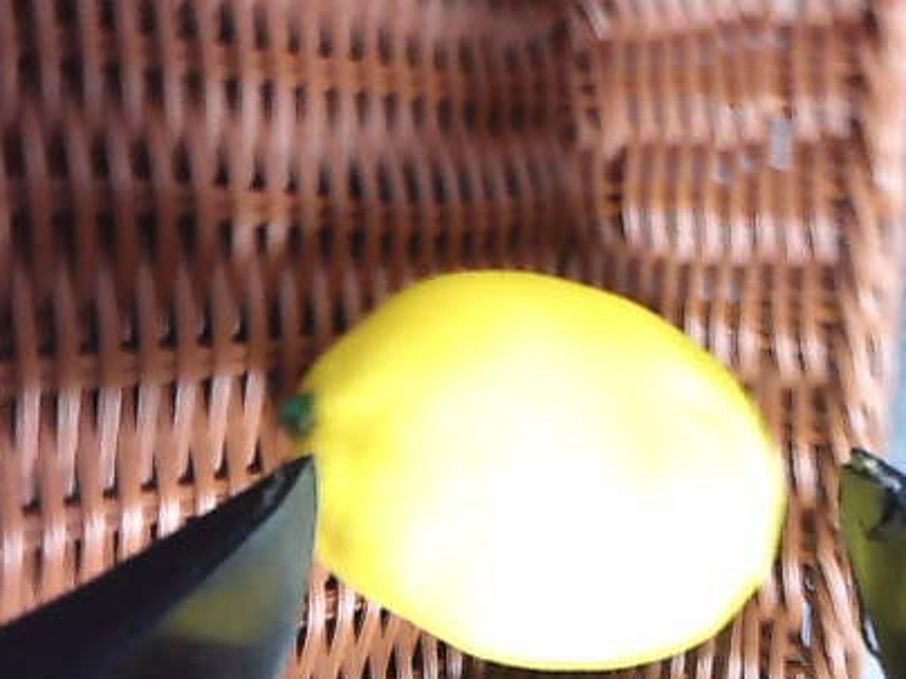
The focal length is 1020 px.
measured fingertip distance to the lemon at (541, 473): 0.6 centimeters
